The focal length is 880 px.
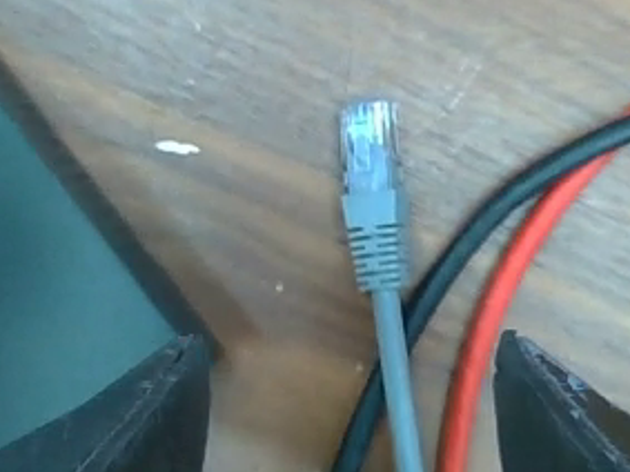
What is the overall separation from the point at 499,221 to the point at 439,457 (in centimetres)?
5.8

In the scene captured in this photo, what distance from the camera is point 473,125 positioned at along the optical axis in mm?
205

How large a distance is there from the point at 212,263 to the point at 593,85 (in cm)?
9.9

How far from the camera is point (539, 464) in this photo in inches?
4.29

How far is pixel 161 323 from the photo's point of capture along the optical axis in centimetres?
18.5

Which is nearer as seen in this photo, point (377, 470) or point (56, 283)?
point (56, 283)

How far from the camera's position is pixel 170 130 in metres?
0.208

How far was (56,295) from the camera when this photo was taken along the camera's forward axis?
185 mm

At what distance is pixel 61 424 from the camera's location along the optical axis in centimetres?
10.3

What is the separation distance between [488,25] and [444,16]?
11 mm

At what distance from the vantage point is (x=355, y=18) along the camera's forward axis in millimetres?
205

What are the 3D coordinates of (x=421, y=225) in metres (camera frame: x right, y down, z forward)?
(0.025, -0.002, 0.207)

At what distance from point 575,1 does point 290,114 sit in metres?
0.072

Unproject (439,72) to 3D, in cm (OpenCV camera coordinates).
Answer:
(2.9, -3.8, 20.5)

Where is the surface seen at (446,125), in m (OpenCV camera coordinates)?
(0.031, -0.026, 0.205)

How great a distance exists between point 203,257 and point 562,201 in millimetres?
85

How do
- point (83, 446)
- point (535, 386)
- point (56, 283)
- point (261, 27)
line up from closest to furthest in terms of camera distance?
point (83, 446) < point (535, 386) < point (56, 283) < point (261, 27)

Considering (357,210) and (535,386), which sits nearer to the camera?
(535,386)

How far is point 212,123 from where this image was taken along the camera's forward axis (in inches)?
8.16

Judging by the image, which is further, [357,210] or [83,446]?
[357,210]

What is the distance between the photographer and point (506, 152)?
0.672 ft

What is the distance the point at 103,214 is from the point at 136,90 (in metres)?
0.032

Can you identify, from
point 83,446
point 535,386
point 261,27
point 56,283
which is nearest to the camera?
point 83,446
